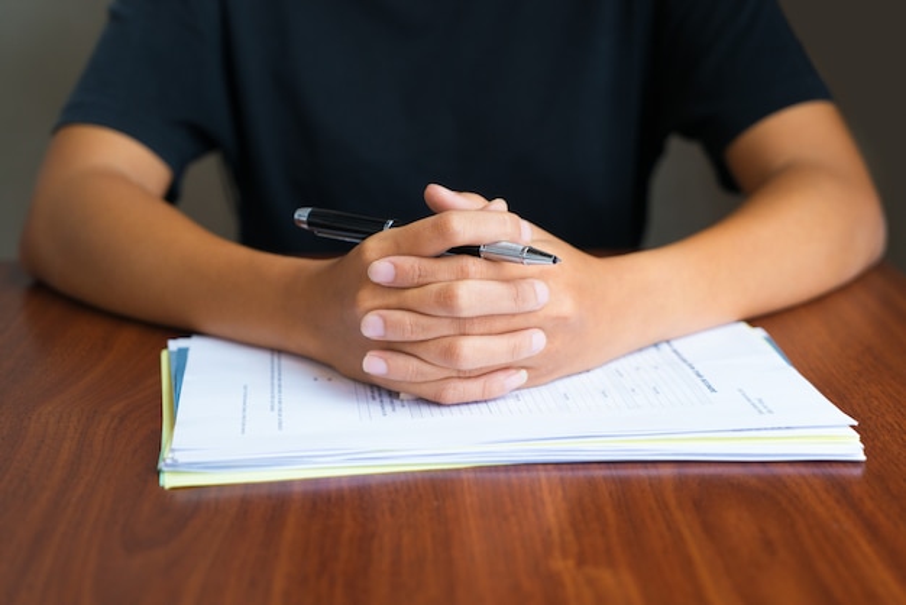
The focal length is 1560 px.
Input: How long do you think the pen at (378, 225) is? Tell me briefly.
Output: around 12.7 cm
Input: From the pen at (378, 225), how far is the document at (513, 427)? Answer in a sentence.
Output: It's about 13.5 cm.
